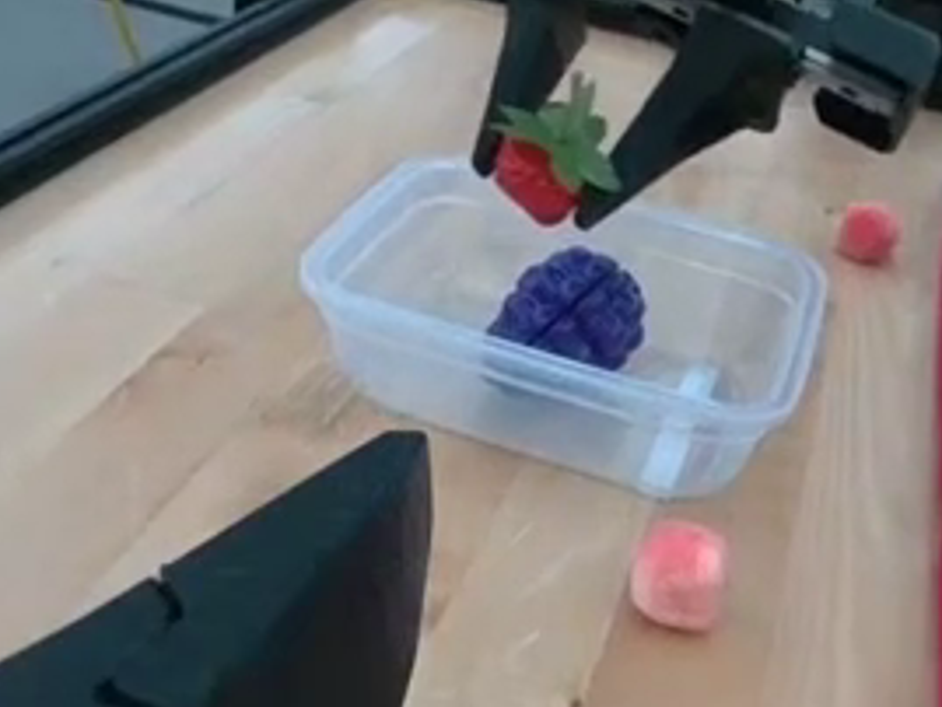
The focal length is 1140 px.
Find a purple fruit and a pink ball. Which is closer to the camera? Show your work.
Purple fruit: pixel (569, 316), depth ≈ 39.8 cm
Pink ball: pixel (677, 582), depth ≈ 32.5 cm
Compare the depths: 32.5 < 39.8
Answer: pink ball
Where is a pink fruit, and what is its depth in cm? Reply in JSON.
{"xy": [870, 225], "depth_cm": 54.5}
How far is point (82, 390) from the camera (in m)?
0.38
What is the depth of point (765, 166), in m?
0.63
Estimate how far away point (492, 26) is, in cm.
74.9
